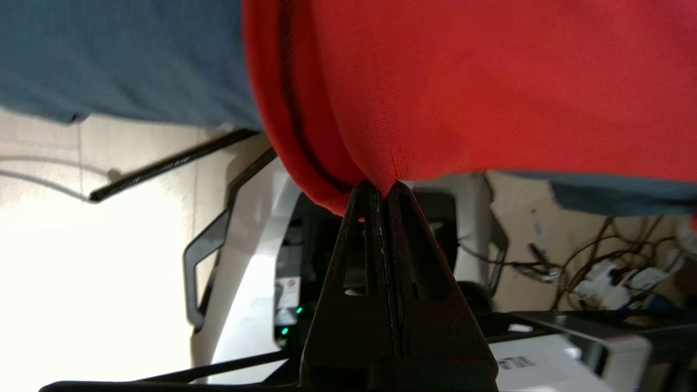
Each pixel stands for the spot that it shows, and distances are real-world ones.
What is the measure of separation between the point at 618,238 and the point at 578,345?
962 mm

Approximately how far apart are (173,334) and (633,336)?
85.9 centimetres

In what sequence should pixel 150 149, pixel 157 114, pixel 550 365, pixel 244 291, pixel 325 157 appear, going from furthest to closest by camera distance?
pixel 150 149
pixel 244 291
pixel 550 365
pixel 157 114
pixel 325 157

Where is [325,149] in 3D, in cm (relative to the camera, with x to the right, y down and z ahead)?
(-1.1, -2.2, 15.7)

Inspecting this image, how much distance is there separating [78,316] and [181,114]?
2.478ft

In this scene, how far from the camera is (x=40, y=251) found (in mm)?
674

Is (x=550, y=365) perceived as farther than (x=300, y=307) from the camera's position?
No

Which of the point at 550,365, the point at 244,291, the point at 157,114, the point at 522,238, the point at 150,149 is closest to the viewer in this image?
the point at 157,114

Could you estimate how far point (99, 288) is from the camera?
0.73 meters

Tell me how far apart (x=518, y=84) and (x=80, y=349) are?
0.98 m

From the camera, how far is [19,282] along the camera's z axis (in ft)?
2.24

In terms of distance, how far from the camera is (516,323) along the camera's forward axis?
34.3cm

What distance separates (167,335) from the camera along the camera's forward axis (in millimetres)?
819

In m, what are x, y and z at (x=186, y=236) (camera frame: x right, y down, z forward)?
(-0.343, 0.075, 0.743)

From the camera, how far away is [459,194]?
599mm

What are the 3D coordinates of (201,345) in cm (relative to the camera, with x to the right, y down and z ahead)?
(-24.6, 24.2, 58.7)

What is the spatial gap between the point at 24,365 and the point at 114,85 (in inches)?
35.31

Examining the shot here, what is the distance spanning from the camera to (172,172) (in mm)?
687

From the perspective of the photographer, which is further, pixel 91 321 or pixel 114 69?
pixel 91 321

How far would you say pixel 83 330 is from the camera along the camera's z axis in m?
0.75

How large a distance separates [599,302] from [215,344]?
1.13 metres

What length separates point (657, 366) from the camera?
371 mm

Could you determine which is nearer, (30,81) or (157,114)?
(30,81)
